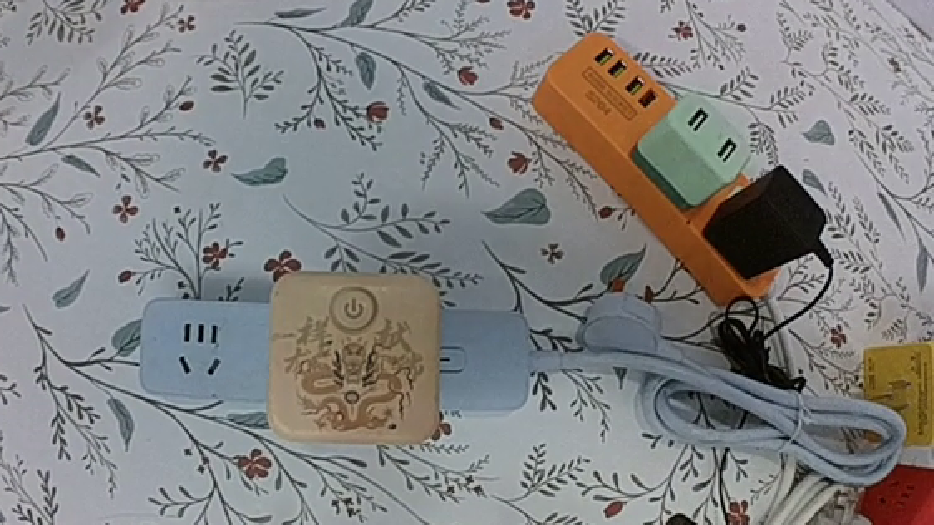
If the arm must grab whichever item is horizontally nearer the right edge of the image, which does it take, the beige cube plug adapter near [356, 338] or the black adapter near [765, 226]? The black adapter.
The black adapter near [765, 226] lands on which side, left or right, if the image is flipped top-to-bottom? Right.
